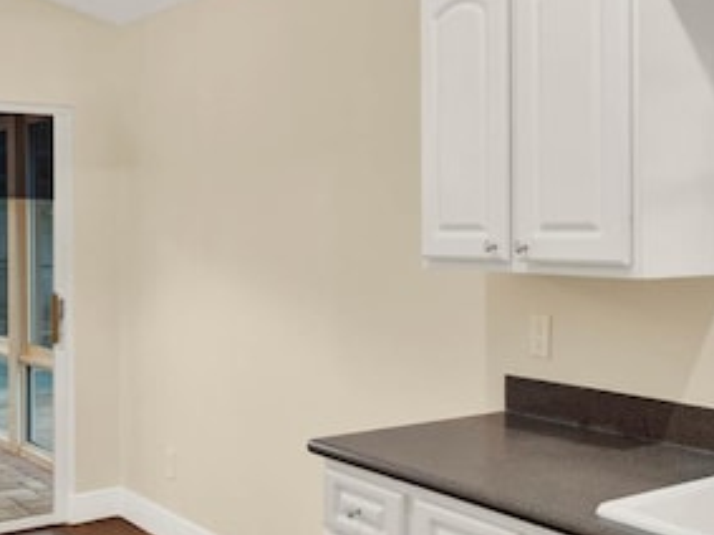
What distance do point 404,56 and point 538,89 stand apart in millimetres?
1069

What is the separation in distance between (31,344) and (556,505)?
13.0 ft

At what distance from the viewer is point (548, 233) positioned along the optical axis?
2.47m

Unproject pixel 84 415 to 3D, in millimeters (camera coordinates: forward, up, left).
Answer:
(5523, -722, 1325)

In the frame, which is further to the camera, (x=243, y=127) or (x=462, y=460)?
(x=243, y=127)

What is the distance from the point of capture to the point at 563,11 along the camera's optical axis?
2408 mm

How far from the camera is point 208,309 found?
4802 millimetres

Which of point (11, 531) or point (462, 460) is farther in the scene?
point (11, 531)

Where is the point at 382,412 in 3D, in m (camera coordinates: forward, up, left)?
(3.67, -0.49, -0.09)

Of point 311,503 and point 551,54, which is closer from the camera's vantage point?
point 551,54

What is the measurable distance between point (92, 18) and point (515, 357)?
328 centimetres

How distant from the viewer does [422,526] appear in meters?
2.38

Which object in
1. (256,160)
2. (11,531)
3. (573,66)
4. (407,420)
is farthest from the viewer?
(11,531)

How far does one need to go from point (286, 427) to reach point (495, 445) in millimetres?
1700

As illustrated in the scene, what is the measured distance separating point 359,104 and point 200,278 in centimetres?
148

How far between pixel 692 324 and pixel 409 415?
122 cm

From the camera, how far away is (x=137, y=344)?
5504mm

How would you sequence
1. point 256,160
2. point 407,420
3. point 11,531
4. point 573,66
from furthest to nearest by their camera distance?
point 11,531 > point 256,160 > point 407,420 > point 573,66

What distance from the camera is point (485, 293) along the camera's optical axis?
319cm

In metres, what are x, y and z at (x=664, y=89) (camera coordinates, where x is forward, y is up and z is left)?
(2.29, 0.39, -0.67)

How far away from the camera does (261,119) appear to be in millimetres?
4349

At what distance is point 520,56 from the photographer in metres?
2.52

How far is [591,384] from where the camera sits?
2834 mm
